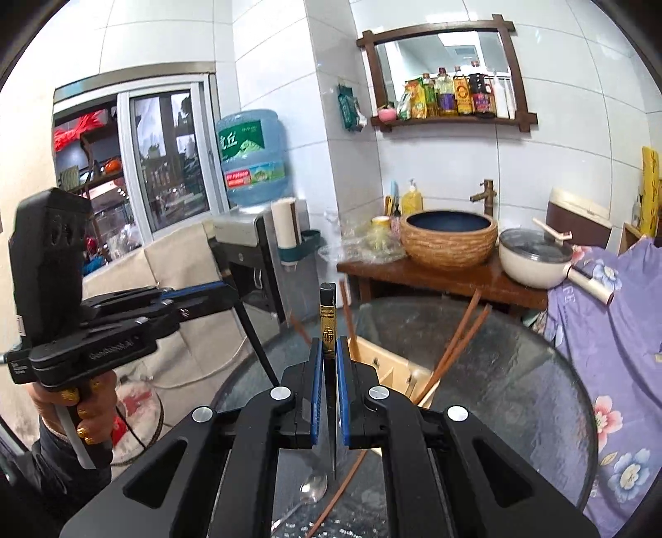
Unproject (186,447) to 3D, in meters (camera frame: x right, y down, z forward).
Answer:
(-0.042, 0.049, 0.053)

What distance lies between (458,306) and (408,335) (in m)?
0.186

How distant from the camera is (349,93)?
86.0 cm

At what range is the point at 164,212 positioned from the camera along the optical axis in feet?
3.000

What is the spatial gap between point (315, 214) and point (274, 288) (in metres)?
0.350

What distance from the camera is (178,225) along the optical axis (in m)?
0.965

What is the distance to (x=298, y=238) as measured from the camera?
921 mm

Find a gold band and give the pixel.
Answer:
(327,323)

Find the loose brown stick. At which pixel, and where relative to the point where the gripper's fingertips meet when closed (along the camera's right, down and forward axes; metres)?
(344, 484), offset (0.018, 0.264, 0.152)

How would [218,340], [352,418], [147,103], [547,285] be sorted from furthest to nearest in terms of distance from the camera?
[218,340] > [147,103] > [547,285] > [352,418]

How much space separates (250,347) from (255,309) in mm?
352

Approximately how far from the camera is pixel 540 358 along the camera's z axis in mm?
395

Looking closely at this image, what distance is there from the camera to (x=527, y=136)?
694mm

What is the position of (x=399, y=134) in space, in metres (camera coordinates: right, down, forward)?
(0.328, -0.692, 1.051)

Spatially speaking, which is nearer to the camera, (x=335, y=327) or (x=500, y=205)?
(x=335, y=327)

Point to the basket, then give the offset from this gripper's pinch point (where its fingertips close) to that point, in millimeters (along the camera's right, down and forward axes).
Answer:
(394,368), offset (83, 84, 189)

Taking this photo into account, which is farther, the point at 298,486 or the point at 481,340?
the point at 481,340

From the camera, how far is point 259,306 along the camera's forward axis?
1107 mm

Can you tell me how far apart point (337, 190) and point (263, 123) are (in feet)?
1.305

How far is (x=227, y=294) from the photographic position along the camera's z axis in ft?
0.535
